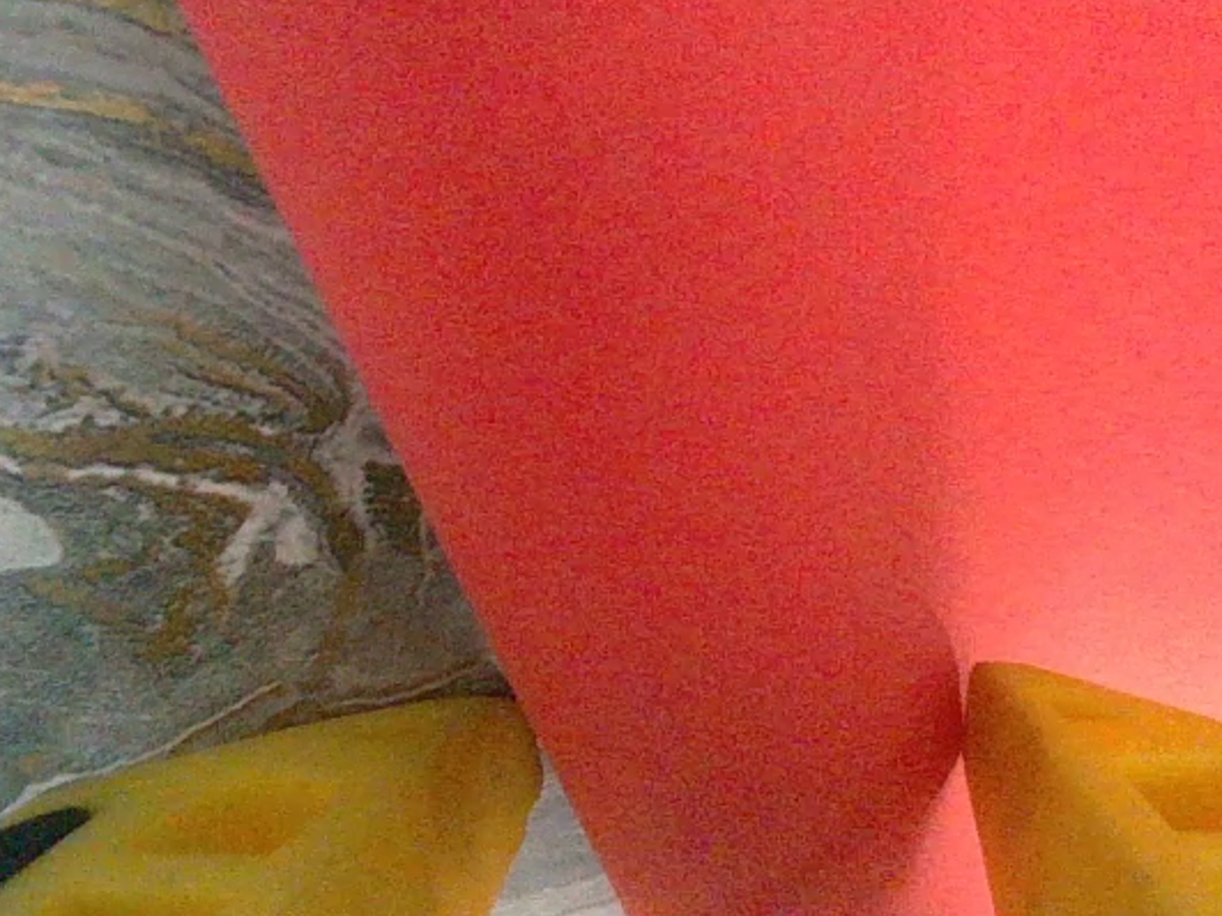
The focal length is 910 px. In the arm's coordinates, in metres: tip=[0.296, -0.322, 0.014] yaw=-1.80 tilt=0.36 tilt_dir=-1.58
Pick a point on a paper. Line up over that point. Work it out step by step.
Paper: at (767, 284)
Spot straight below the gripper: (723, 716)
Error right in the picture ≈ 0.004 m
Error up in the picture ≈ 0.046 m
Picture right, in the arm's axes = (cos(yaw), sin(yaw)) = (cos(-1.80), sin(-1.80)) = (-0.227, -0.974)
Picture up, in the arm's axes = (-sin(yaw), cos(yaw)) = (0.974, -0.227)
Move = error right × picture right + error up × picture up = 0.004 × (-0.227, -0.974) + 0.046 × (0.974, -0.227) = (0.044, -0.014) m
New position = tip + move = (0.296, -0.322) + (0.044, -0.014) = (0.340, -0.336) m
Length of the move = √(0.044² + (-0.014)²) = 0.046 m
Lined up already (within 0.02 m)? 0.046 ≥ 0.02, so no
